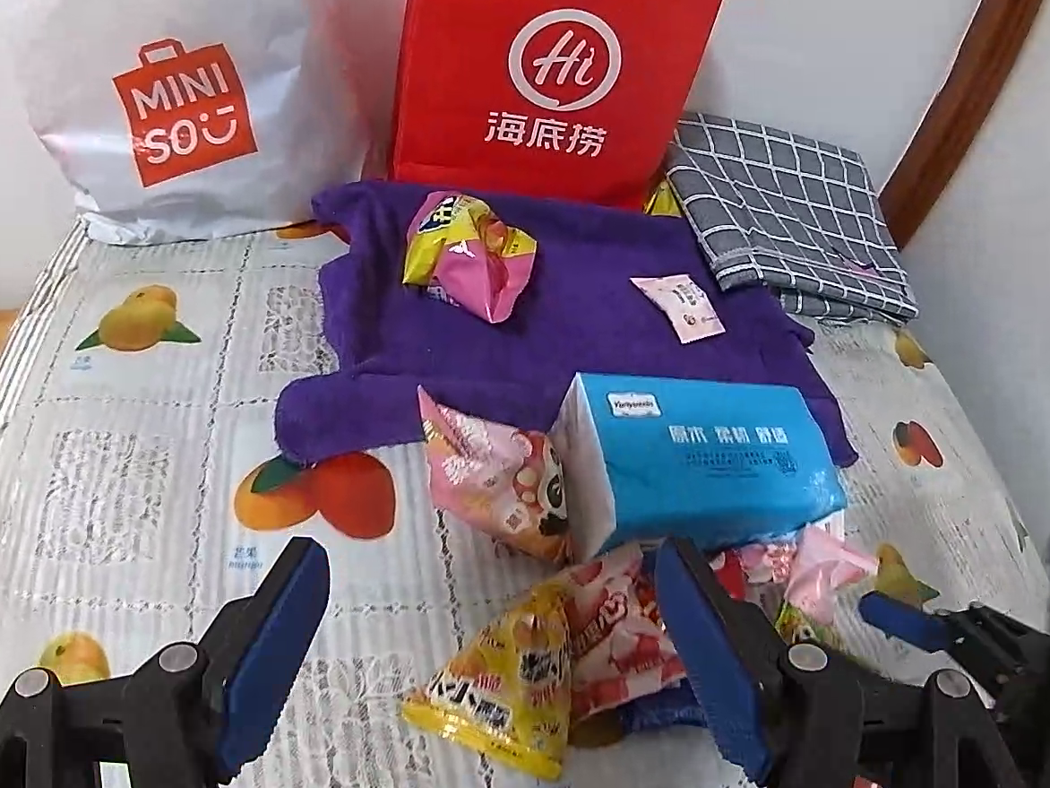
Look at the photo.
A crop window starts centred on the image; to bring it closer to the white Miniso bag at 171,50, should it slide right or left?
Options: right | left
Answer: left
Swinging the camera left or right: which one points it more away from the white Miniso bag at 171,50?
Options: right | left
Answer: right
